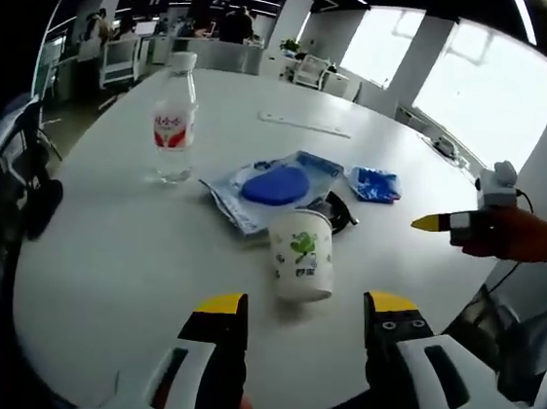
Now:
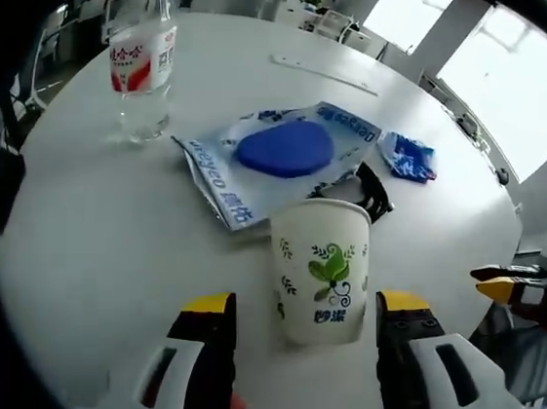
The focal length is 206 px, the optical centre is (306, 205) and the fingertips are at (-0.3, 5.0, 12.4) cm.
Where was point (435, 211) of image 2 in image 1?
[396, 223]
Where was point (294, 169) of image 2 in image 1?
[281, 199]
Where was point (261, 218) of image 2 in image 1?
[262, 227]
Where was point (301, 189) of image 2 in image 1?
[286, 210]
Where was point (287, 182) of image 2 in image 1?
[276, 208]
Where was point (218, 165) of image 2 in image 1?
[231, 199]
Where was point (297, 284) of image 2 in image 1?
[285, 256]
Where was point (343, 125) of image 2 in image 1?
[315, 166]
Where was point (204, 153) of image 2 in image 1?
[221, 191]
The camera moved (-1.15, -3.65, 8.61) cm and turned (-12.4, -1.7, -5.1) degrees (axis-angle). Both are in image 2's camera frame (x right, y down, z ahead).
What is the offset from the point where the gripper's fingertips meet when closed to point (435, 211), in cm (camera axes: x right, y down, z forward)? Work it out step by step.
Same point in image 1: (396, 223)
Lens distortion: too large to triangulate
Depth by eye ≈ 28.2 cm
Right of the camera ≈ 20.4 cm
Down from the camera ≈ 1.1 cm
Offset = (right, down, depth) - fingertips = (20.4, 1.1, 28.2) - (-0.3, 5.0, 12.4) = (20.7, -3.9, 15.8) cm
Would closing now pinch that exact spot? no
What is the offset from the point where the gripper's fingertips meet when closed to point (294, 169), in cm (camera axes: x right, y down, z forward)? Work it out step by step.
Same point in image 1: (281, 199)
Lens distortion: small
With the camera's turn undone = (281, 199) rotated by (12.4, 1.7, 5.1) degrees = (289, 152)
Disparity in y = 152 - 169 = -17 px
Pixels from centre = 152 - 205 = -53 px
Depth = (focal length * move down - pixels from centre * move ahead) / disparity = (206 * (-3.65) - (-53) * 8.61) / (-17) = (-751.9 - (-456.33)) / (-17) = -295.57 / (-17) = 17.4 cm
Right of the camera = (x - centre x) * depth / focal length = (294 - 306) * 17.4 / 206 = -1.0 cm
Down from the camera = (y - centre y) * depth / focal length = (169 - 205) * 17.4 / 206 = -3.0 cm
Offset = (right, down, depth) - fingertips = (-1.0, -3.0, 17.4) - (-0.3, 5.0, 12.4) = (-0.7, -8.0, 5.0) cm
Would closing now pinch that exact spot? no
